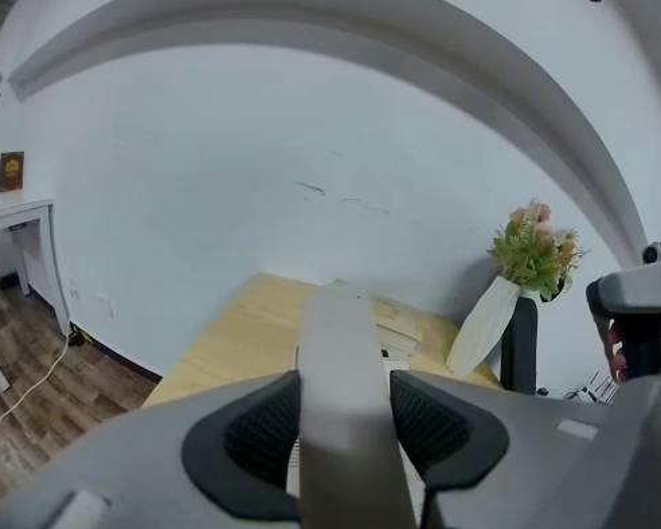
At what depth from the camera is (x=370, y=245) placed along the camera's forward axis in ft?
1.752

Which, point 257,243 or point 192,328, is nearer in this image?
point 257,243

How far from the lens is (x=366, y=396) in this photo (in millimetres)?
85

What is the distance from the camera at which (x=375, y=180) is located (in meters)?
0.487

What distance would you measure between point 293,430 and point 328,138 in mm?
545

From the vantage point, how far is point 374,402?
8.4 cm

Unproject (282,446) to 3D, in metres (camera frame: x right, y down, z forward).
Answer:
(-0.022, 0.079, 0.069)

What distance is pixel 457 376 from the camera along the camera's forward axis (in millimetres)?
335

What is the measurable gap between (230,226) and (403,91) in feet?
1.893

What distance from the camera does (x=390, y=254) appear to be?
539mm

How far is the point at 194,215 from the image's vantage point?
52.3 cm

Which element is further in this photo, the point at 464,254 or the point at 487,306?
the point at 464,254

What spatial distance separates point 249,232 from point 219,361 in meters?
0.362

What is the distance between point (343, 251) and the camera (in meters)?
0.542

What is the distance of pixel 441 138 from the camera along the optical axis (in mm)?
444

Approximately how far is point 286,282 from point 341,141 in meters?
0.389

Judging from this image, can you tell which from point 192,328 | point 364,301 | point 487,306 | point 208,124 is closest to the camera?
point 364,301

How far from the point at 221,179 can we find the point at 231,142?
0.099m

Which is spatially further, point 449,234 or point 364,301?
point 449,234

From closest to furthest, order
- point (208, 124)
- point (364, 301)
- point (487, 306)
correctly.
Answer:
1. point (364, 301)
2. point (487, 306)
3. point (208, 124)

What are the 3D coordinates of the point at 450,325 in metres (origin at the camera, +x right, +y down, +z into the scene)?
(0.366, 0.186, 0.541)

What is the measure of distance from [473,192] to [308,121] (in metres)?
0.481

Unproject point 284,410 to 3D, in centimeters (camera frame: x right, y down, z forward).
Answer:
(-2.1, 6.3, 7.5)
